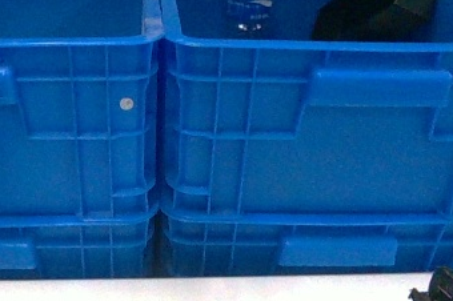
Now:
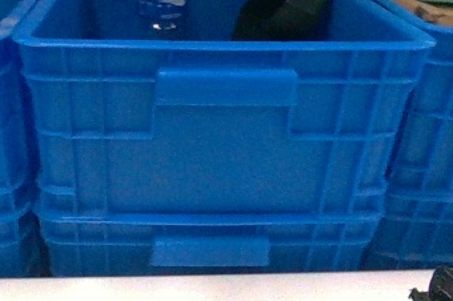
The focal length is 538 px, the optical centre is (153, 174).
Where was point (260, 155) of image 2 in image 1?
[398, 155]
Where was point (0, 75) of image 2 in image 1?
[152, 74]
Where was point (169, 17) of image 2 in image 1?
[258, 18]
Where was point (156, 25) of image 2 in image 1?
[242, 26]
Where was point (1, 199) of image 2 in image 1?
[136, 199]
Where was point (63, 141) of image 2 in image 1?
[205, 141]
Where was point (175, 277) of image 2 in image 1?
[302, 278]
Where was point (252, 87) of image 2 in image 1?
[407, 88]
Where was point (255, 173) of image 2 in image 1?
[390, 174]
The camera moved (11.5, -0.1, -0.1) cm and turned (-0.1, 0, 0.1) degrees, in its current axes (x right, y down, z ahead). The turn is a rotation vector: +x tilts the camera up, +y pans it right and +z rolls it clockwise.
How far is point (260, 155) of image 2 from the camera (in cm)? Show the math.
Same point in image 1: (398, 155)
Lens distortion: small
Without the rotation = (398, 155) rotated by (0.1, 0, -0.1) degrees = (398, 154)
Parallax in x = 398 - 260 = 138 px
Pixels from centre = 398 - 153 = 245 px
Depth = (focal length × move right - pixels from centre × move ahead) / parallax = (538 × 11.5 - 245 × (-0.1)) / 138 = (6187 - (-24.5)) / 138 = 6211.5 / 138 = 45.0 cm
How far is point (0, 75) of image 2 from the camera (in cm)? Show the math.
Same point in image 1: (152, 74)
Lens distortion: small
Without the rotation = (152, 74) rotated by (0.1, 0, -0.1) degrees = (152, 73)
Parallax in x = 152 - 0 = 152 px
Pixels from centre = 152 - 153 = -1 px
Depth = (focal length × move right - pixels from centre × move ahead) / parallax = (538 × 11.5 - (-1) × (-0.1)) / 152 = (6187 - 0.1) / 152 = 6186.9 / 152 = 40.7 cm
